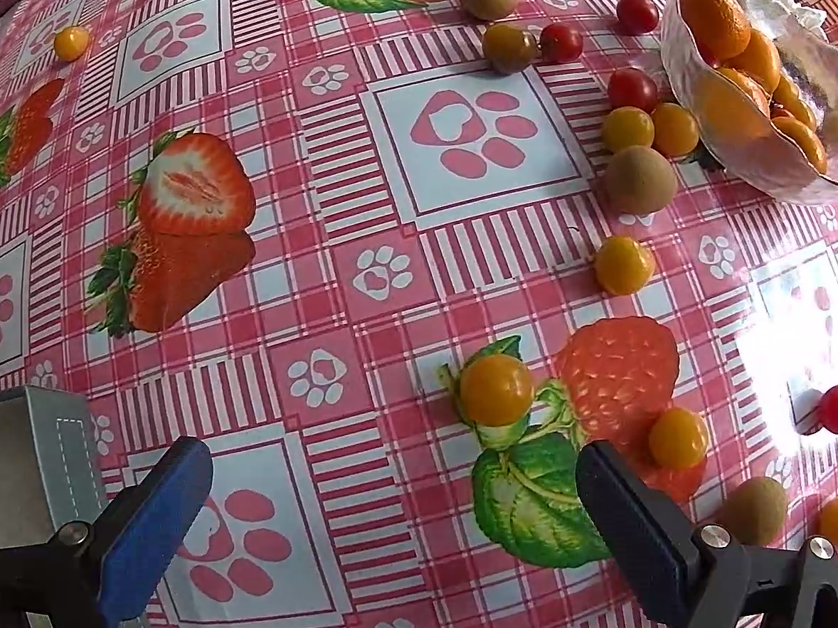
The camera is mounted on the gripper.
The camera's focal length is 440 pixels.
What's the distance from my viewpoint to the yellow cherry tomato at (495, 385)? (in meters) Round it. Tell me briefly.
Somewhere near 0.12 meters.

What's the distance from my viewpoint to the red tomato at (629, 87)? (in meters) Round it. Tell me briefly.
Somewhere near 0.14 meters.

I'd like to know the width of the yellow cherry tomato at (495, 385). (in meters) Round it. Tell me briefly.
Just about 0.02 meters.

